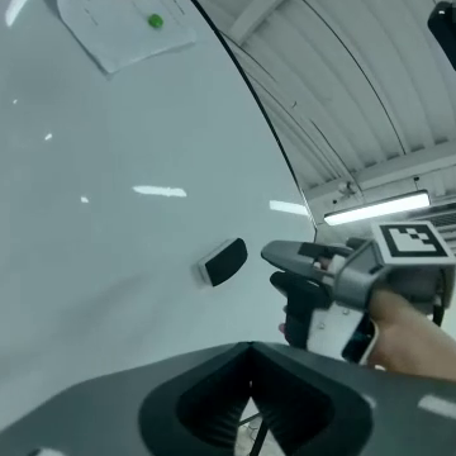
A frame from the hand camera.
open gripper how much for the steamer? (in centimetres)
not in view
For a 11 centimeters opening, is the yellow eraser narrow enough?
yellow eraser not found
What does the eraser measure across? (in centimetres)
5.9 centimeters
